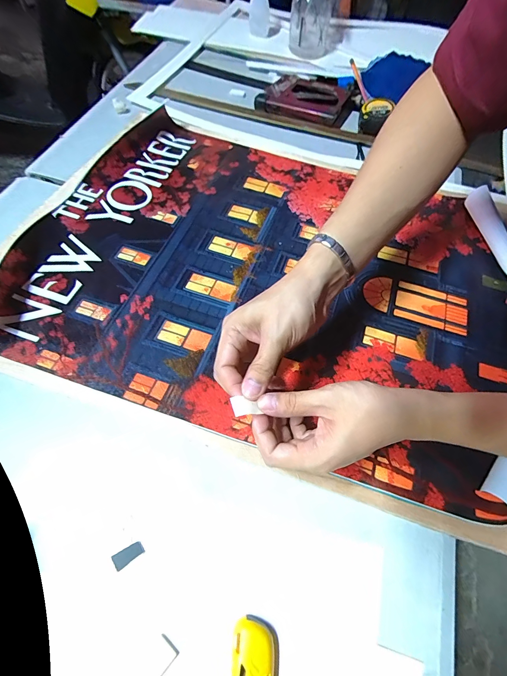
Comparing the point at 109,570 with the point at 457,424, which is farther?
the point at 109,570

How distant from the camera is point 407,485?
0.957 feet

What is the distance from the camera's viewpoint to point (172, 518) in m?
0.281

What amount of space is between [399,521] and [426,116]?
0.379 metres

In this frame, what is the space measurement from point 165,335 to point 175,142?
1.303 feet

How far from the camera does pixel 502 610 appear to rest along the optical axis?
775mm

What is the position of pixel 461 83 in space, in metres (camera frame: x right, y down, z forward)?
(0.176, -0.210, 0.278)

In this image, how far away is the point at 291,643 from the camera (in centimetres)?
23.0

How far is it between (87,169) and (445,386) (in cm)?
60.6

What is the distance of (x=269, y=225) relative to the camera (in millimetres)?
488

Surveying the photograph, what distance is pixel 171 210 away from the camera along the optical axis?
1.626 feet

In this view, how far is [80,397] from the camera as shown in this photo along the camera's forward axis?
338mm

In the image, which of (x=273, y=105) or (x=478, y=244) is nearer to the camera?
(x=478, y=244)

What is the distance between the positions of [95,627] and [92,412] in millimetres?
188

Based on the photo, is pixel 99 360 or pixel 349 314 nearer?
pixel 99 360

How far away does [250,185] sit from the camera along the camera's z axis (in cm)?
53.6

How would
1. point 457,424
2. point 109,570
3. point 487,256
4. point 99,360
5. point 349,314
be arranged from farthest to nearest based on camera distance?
point 487,256, point 349,314, point 99,360, point 109,570, point 457,424

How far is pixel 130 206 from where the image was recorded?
19.36 inches

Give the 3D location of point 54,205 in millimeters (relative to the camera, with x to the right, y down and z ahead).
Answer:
(-293, -191, 500)

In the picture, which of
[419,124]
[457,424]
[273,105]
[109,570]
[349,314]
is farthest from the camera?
[273,105]

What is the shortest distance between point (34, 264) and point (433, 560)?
0.564 m

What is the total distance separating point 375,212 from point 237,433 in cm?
25.1

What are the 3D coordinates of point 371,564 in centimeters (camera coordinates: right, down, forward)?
(11.1, 21.4, 26.5)
